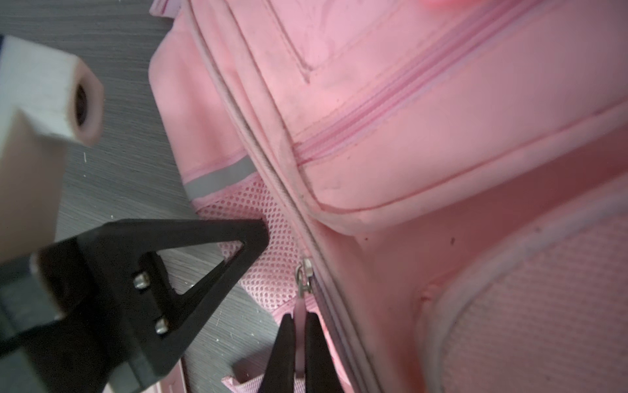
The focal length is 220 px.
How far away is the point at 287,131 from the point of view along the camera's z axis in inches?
3.77

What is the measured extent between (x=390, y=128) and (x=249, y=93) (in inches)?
2.55

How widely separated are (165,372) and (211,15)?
6.23 inches

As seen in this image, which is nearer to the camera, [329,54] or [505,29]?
[505,29]

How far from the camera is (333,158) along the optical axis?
0.086 m

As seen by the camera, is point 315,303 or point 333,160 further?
point 315,303

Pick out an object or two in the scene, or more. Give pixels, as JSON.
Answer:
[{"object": "metal zipper slider", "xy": [306, 277]}]

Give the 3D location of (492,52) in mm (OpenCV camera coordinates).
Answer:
(55, -39, 63)

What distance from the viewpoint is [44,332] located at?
0.068 metres

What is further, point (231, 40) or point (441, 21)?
point (231, 40)

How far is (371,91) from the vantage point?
76 mm

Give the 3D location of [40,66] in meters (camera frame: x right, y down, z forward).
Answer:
(-0.089, -0.042, 0.075)

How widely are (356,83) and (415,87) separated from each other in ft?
0.063

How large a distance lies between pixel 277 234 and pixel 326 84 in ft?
0.266

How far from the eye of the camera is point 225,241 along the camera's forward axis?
11.7 cm

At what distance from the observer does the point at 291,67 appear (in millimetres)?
93

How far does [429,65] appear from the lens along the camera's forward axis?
6.9 centimetres

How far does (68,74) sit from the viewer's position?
0.079 m
